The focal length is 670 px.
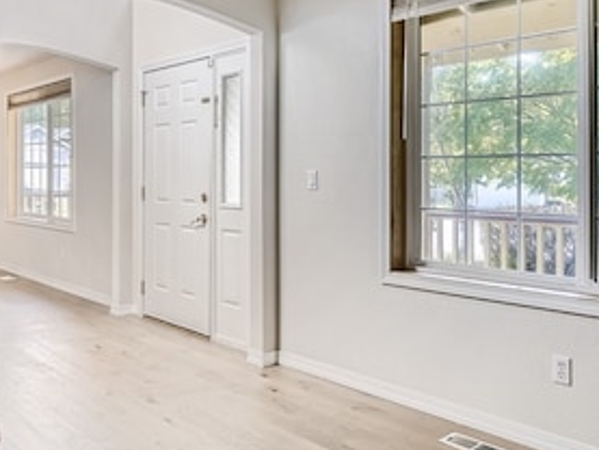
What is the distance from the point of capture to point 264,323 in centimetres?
419

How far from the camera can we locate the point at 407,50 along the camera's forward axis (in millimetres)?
3553

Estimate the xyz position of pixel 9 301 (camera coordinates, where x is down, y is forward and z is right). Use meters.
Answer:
(0.69, 5.89, -2.65)

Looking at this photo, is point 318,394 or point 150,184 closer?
point 318,394

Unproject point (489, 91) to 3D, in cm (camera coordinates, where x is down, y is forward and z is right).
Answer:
(-66, 330, 91)

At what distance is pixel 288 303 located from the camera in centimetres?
418

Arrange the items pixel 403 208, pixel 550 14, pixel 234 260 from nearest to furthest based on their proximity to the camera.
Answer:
pixel 550 14 → pixel 403 208 → pixel 234 260

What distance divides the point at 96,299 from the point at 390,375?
326 centimetres

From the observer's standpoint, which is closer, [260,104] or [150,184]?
[260,104]

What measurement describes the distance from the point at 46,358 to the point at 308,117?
7.34 feet

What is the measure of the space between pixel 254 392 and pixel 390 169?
1405mm

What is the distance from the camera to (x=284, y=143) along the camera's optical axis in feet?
13.5

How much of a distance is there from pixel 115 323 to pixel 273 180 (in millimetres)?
1956

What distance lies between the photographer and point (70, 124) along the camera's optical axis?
6.25m

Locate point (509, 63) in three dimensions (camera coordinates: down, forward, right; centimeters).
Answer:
(-77, 321, 98)

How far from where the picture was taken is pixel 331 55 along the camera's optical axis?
3788 millimetres

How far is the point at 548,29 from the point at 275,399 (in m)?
2.25

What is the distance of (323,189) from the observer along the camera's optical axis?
3.89m

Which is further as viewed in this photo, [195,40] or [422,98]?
[195,40]

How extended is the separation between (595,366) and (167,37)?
3.72 meters

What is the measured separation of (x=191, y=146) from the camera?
16.1 feet

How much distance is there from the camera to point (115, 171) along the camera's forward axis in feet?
18.2

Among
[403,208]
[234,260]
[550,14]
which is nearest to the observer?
[550,14]
